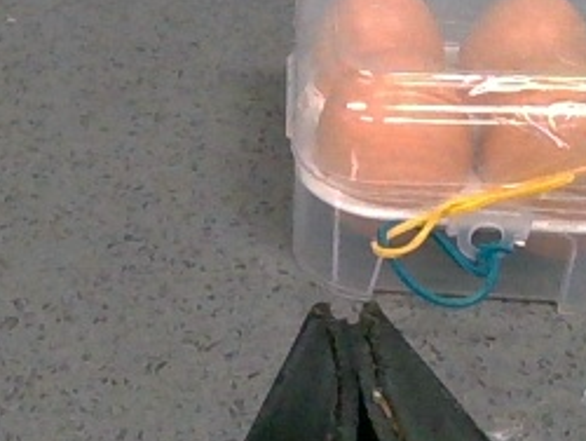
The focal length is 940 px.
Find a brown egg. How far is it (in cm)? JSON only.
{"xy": [392, 132], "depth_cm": 24.1}
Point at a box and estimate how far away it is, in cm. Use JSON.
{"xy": [479, 109], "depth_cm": 24.0}
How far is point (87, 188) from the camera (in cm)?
29.7
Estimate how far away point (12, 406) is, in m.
0.222
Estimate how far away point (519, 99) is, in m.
0.239
